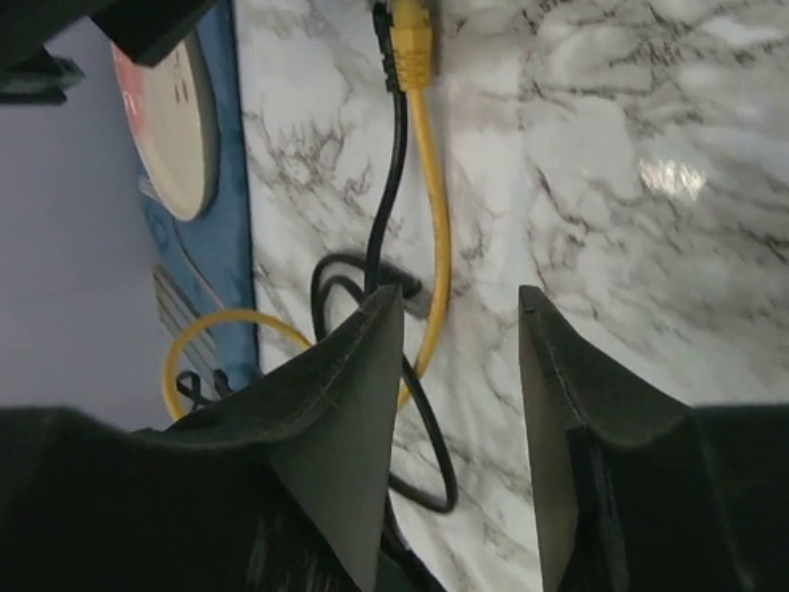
Is the yellow plug at 411,21 inside 50mm of the manipulator's finger tips?
No.

